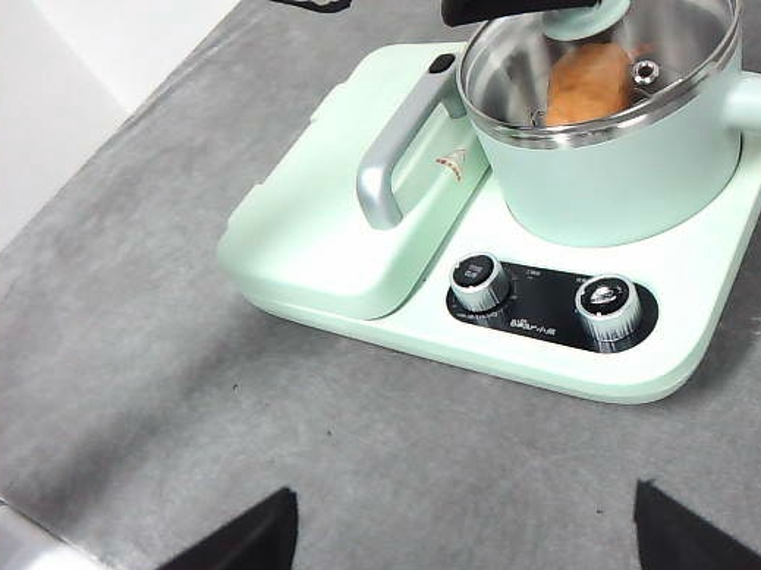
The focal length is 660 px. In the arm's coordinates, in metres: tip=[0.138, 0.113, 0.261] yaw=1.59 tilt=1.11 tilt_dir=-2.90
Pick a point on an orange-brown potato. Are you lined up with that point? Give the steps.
Orange-brown potato: pixel (585, 85)
Where the gripper would land if it went straight down: below the picture
Error right in the picture ≈ 0.030 m
Error up in the picture ≈ 0.286 m
Picture right, in the arm's axes = (cos(yaw), sin(yaw)) = (cos(1.59), sin(1.59)) = (-0.019, 1.000)
Picture up, in the arm's axes = (-sin(yaw), cos(yaw)) = (-1.000, -0.019)
Move = error right * picture right + error up * picture up = 0.030 * (-0.019, 1.000) + 0.286 * (-1.000, -0.019) = (-0.287, 0.025) m
New position = tip + move = (0.138, 0.113) + (-0.287, 0.025) = (-0.149, 0.138) m
Length of the move = sqrt((-0.287)^2 + 0.025^2) = 0.288 m
Lined up (within 0.02 m)? 0.288 >= 0.02, so no
